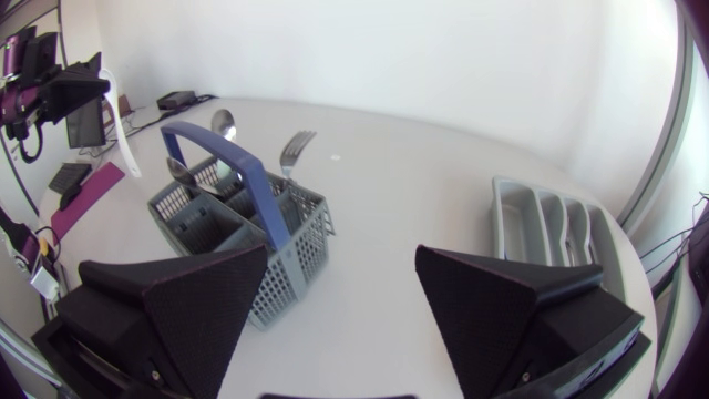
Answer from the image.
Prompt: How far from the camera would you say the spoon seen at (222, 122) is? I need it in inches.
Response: 12.3in

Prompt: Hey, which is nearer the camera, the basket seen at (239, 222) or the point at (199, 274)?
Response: the point at (199, 274)

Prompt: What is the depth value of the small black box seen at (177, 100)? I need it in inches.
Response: 36.3in

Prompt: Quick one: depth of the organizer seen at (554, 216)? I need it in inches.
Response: 13.4in

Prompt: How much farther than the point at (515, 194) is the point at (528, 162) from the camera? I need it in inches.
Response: 5.8in

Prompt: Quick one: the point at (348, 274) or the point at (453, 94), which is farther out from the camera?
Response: the point at (453, 94)

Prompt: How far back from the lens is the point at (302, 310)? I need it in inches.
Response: 11.4in

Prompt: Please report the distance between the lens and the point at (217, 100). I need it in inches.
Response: 38.1in

